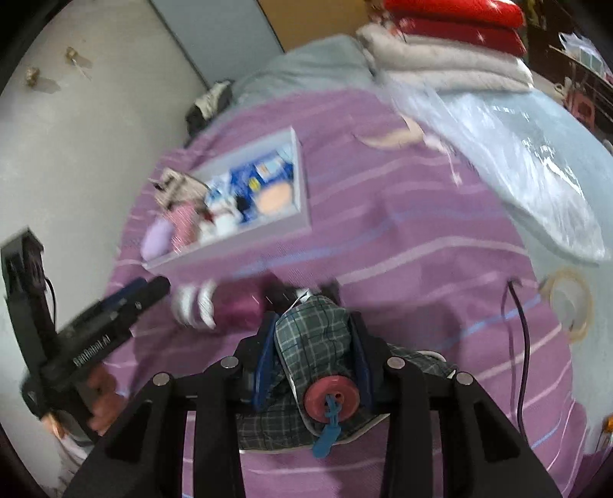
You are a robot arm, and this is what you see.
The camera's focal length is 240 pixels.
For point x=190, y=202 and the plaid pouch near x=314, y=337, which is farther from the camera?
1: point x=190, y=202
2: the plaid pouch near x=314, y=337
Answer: 1
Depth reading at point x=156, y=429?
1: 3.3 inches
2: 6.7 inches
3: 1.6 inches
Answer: 3
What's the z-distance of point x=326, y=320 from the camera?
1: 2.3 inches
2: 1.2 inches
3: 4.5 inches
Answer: 3
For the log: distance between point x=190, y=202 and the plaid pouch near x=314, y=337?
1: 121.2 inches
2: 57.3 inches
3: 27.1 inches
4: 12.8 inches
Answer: 4
